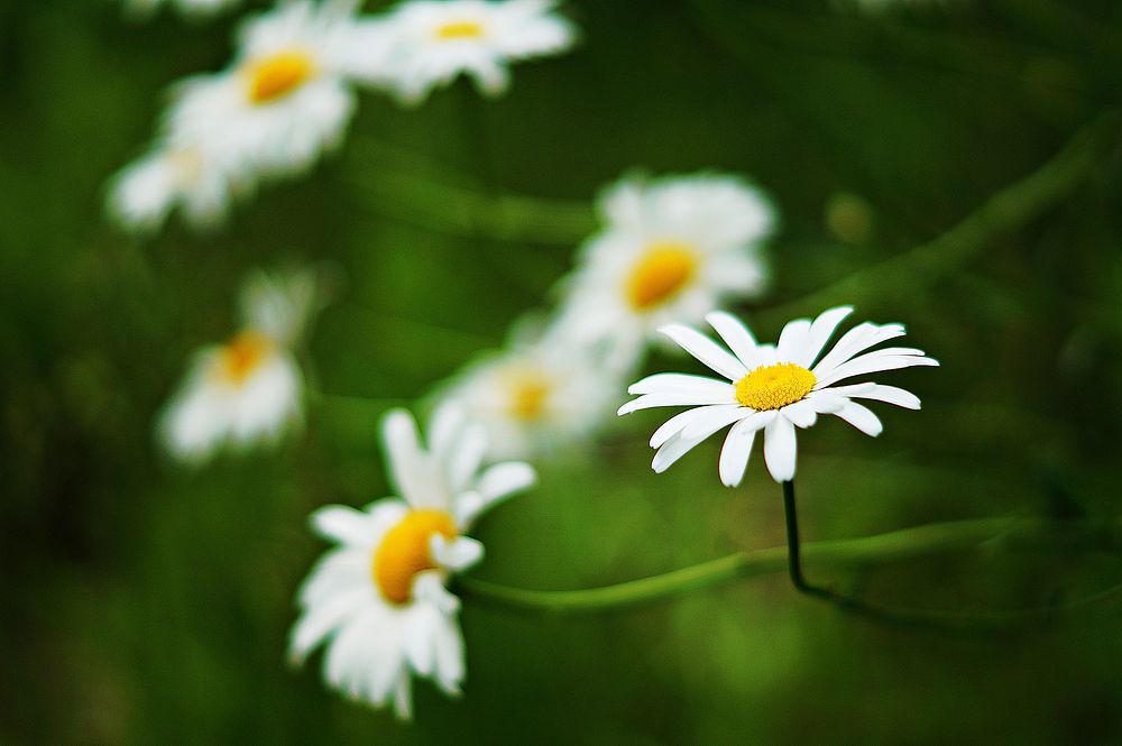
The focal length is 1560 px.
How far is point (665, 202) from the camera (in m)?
0.403
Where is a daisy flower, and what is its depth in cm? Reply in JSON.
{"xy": [772, 387], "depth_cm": 22.7}
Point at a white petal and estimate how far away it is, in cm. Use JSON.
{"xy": [873, 366], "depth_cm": 22.0}
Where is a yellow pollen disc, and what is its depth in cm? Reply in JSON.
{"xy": [407, 552], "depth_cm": 27.2}
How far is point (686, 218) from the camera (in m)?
0.395
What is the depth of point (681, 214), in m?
0.396
